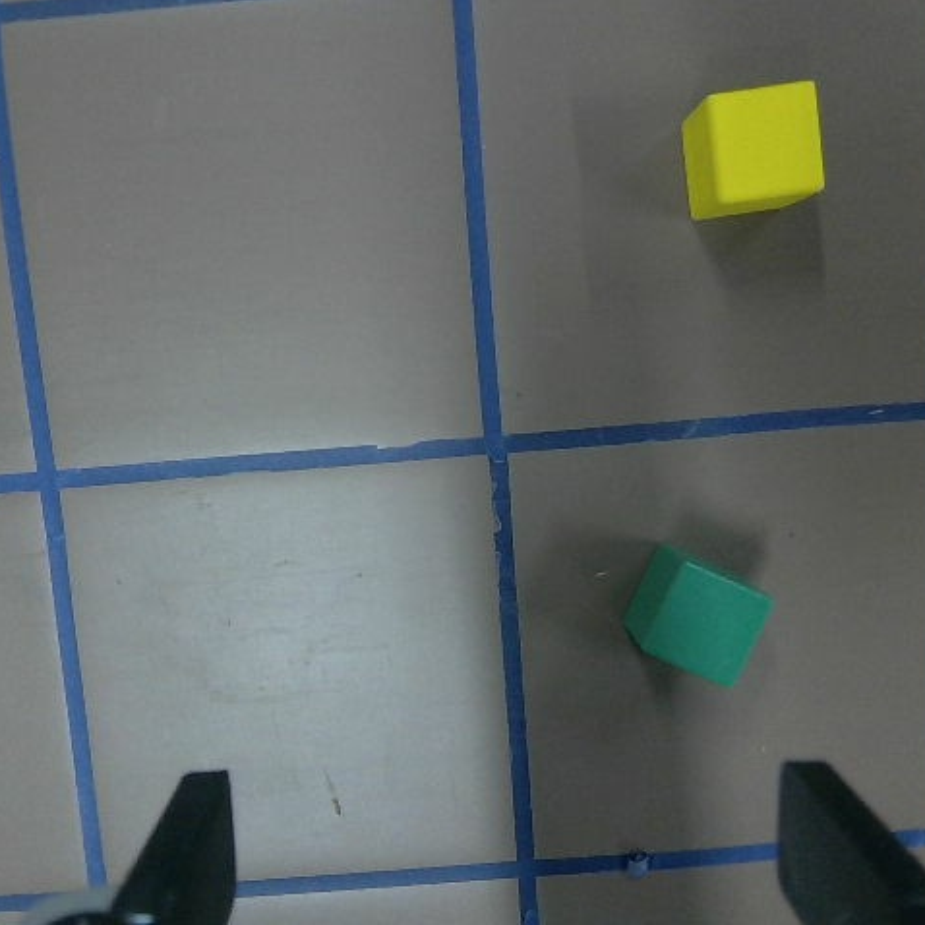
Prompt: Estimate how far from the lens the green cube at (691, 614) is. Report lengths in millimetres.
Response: 435 mm

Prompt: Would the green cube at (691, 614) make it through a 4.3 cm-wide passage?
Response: No

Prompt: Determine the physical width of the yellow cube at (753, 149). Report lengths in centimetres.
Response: 6.1 cm

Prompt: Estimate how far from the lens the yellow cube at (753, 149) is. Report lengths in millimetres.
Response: 413 mm

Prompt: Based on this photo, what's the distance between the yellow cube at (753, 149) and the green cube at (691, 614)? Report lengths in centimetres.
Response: 22.0 cm

